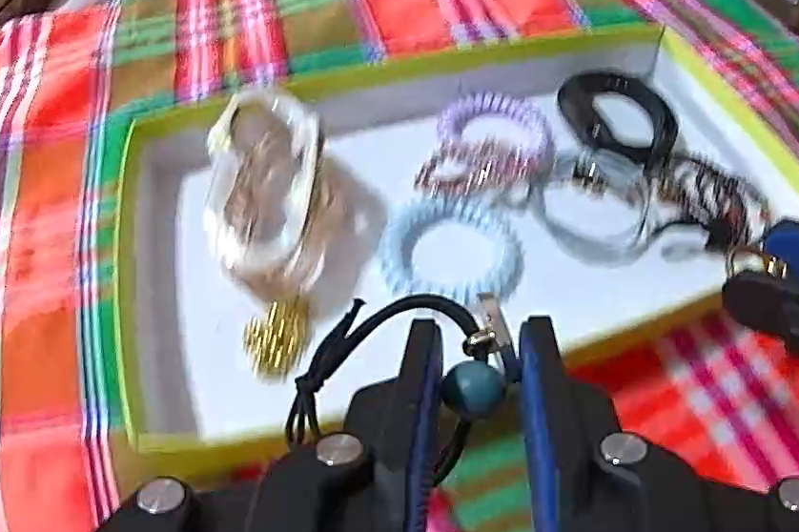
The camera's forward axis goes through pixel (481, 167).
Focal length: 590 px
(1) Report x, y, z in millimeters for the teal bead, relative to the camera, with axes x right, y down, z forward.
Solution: [-1, 41, 113]
